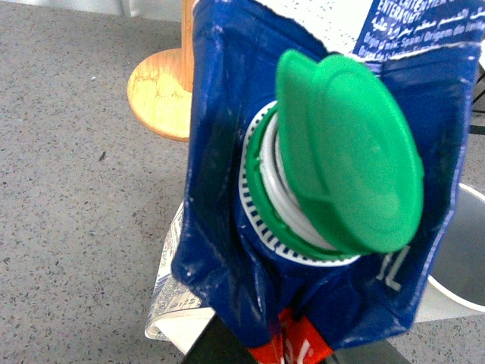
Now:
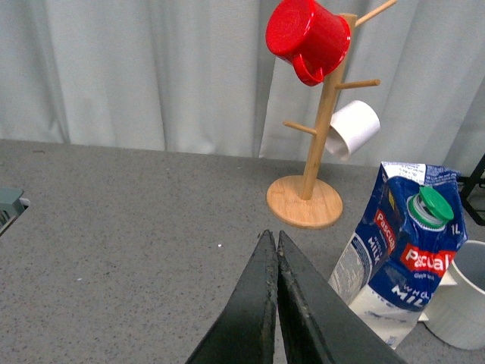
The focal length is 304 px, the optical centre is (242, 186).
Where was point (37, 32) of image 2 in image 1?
out of view
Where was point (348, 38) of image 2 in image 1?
out of view
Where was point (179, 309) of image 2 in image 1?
out of view
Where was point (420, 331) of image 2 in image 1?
hidden
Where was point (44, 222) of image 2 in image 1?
out of view
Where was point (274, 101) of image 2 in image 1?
out of view
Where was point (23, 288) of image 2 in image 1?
out of view
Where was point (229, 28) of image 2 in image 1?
out of view
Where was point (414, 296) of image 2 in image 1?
out of view
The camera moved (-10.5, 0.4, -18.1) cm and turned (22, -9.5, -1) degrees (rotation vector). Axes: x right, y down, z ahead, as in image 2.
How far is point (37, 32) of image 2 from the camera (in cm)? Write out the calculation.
In image 1: out of view, so can't triangulate
Depth ≈ 52.3 cm
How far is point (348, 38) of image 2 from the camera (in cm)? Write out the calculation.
In image 1: out of view, so can't triangulate
Depth ≈ 34.1 cm
